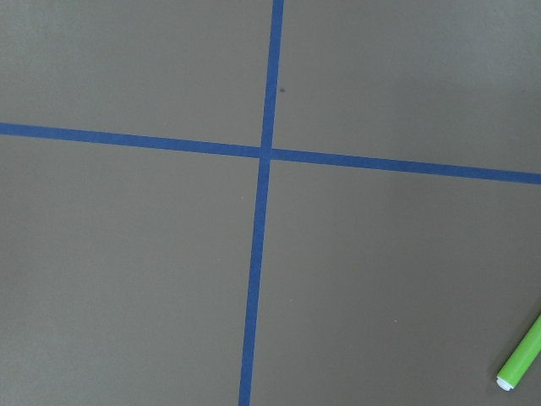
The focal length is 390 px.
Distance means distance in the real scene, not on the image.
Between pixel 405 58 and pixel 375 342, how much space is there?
10.35 inches

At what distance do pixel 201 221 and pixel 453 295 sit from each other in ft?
0.790

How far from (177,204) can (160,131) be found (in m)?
0.067

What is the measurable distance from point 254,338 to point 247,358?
0.018 m

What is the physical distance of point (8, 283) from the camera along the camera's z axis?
0.345 meters

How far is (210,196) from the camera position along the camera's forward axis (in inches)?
13.96

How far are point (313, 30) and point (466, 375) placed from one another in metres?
0.348

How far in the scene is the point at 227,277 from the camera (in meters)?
0.353

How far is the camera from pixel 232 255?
0.354 metres

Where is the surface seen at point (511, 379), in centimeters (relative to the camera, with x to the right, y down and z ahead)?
(21.4, 15.5, 34.6)

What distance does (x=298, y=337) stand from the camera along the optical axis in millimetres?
354

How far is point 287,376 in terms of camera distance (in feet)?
1.158

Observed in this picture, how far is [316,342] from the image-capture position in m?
0.355

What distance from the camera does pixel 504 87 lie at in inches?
14.52

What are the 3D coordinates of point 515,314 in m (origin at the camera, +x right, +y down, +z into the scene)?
(0.227, 0.102, 0.363)

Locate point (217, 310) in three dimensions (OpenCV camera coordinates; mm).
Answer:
(-47, 95, 352)

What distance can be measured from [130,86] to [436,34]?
0.287 m

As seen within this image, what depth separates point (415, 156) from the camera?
36.3cm
